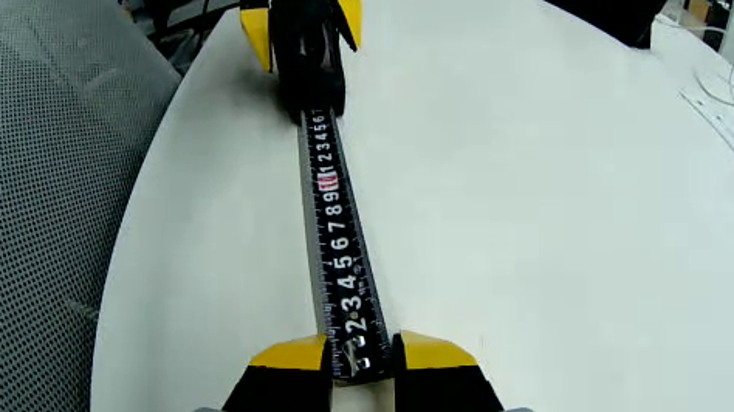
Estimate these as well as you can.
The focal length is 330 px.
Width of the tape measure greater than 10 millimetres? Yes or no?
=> yes
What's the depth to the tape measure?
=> 122 millimetres
